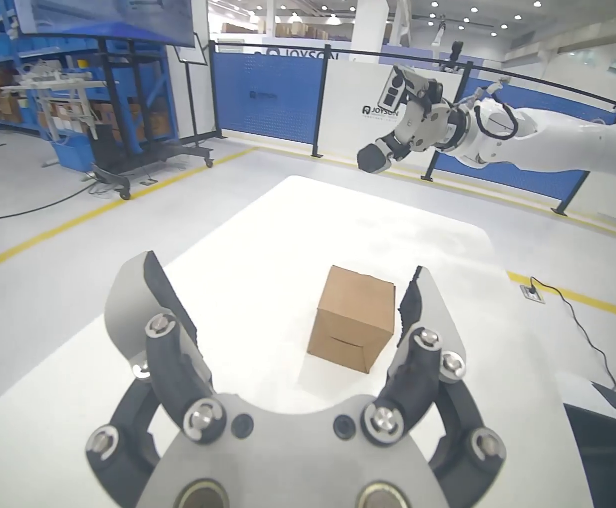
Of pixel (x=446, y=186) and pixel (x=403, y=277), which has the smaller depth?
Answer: Pixel (x=403, y=277)
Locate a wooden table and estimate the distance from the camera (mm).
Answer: Not visible
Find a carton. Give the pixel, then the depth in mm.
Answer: (x=353, y=321), 236 mm
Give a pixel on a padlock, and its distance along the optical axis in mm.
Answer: Padlock not visible
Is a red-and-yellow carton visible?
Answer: No
